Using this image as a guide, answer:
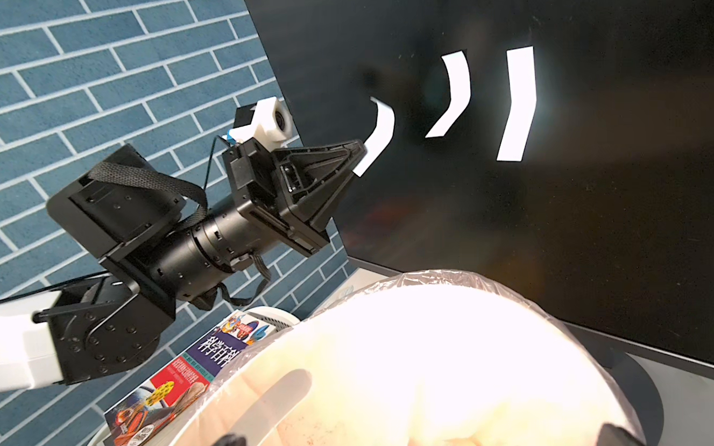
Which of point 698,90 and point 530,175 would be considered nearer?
point 698,90

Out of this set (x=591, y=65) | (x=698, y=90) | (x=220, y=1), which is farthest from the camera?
(x=220, y=1)

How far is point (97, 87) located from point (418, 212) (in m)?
0.577

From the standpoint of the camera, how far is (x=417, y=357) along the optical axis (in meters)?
0.301

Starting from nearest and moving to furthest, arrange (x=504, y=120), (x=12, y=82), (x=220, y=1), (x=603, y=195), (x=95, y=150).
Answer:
(x=603, y=195)
(x=504, y=120)
(x=12, y=82)
(x=95, y=150)
(x=220, y=1)

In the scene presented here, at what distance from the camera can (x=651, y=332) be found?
10.51 inches

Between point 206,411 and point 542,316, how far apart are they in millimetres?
229

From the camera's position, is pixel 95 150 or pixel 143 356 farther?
pixel 95 150

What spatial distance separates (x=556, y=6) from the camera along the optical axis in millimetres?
220

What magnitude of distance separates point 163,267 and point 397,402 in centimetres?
22.4

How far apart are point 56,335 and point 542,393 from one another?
34.7 cm

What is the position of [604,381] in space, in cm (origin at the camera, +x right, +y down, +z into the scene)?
(11.4, 6.8, 14.9)

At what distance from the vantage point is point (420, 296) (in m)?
0.276

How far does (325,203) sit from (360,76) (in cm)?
12.8

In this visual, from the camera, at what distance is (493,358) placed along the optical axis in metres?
0.259

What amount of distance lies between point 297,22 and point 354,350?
0.314m

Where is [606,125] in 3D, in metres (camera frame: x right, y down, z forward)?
(0.171, -0.062, 0.226)

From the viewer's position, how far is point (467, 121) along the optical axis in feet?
1.002

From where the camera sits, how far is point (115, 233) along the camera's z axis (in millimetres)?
302

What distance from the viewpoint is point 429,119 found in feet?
1.095

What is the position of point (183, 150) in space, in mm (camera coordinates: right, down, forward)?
(-318, -125, 747)

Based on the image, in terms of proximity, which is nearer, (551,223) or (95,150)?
(551,223)

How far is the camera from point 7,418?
606mm
